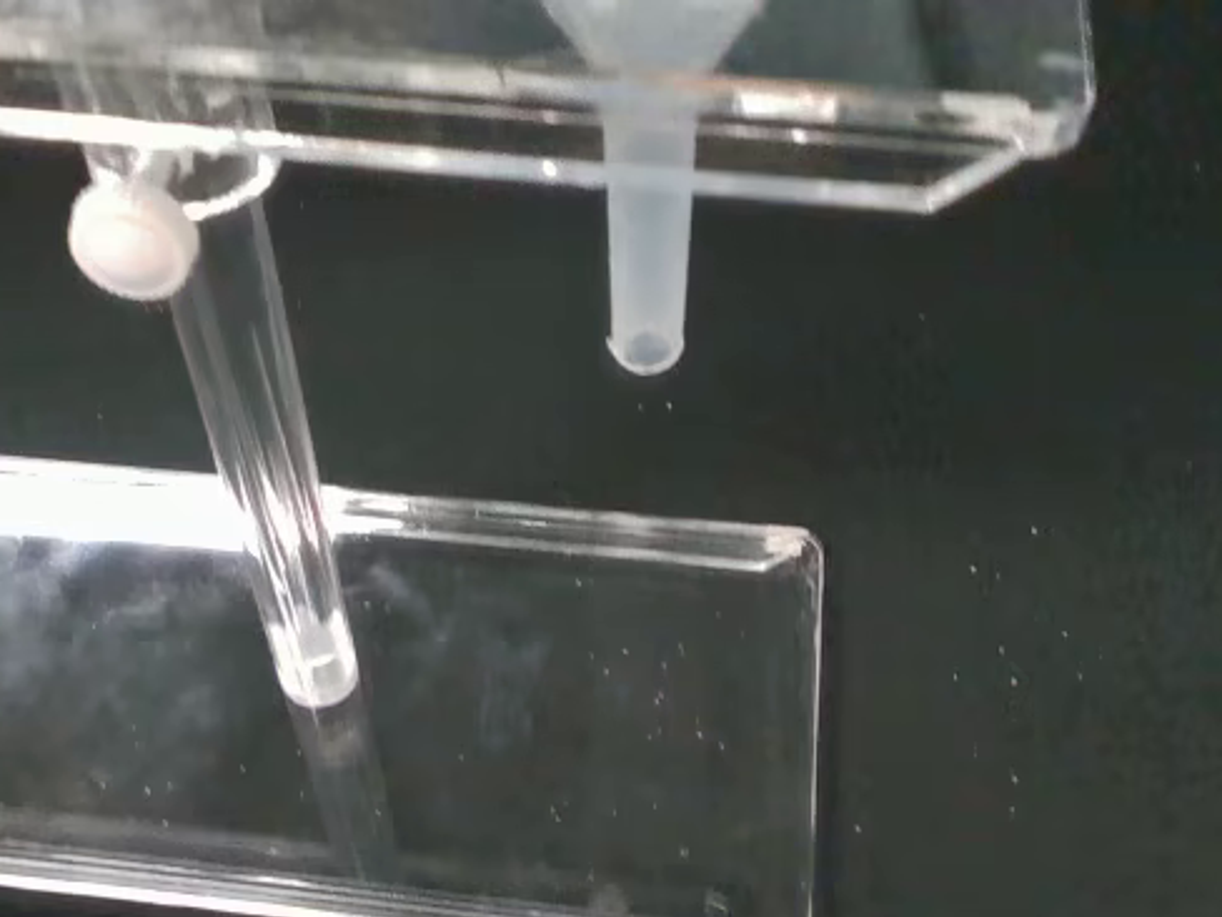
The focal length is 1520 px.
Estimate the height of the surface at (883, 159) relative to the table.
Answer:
It's 6.8 inches up.
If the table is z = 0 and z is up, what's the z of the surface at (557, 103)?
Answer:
It's 7.0 inches up.
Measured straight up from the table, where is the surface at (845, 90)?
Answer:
It's 7.0 inches up.
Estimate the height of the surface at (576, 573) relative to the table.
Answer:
It's 0.0 inches up.
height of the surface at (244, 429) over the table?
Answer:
It's 3.5 inches up.
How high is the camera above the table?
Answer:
It's 10.6 inches up.
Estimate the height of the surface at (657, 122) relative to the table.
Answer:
It's 6.9 inches up.
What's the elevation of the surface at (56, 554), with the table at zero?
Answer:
It's 0.0 inches up.
